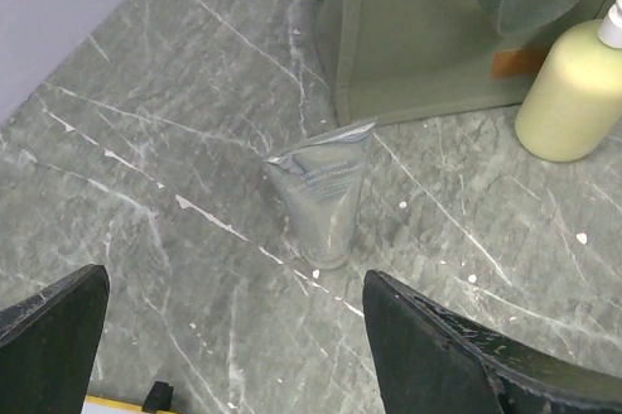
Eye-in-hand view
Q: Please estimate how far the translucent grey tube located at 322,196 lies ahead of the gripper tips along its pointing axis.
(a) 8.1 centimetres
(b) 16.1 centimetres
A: (b)
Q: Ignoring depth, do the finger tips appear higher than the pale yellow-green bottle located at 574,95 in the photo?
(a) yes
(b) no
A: (b)
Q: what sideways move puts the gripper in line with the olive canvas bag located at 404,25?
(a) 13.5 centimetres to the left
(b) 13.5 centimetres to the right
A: (b)
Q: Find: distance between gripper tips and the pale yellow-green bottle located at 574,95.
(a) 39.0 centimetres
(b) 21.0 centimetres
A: (a)
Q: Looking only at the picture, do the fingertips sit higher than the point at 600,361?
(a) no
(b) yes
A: (b)
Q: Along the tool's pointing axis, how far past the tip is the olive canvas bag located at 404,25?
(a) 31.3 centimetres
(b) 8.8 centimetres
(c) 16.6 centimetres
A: (a)
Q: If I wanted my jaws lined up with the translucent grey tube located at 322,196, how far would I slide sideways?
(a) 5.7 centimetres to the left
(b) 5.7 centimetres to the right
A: (b)
